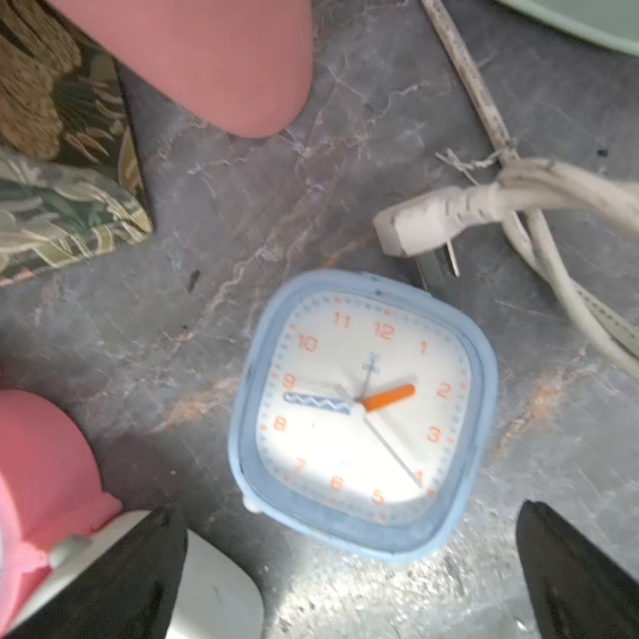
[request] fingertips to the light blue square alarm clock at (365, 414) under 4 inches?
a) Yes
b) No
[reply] a) Yes
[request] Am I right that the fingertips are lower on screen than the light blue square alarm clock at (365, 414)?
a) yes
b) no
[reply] a) yes
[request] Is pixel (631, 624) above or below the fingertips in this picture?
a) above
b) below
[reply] b) below
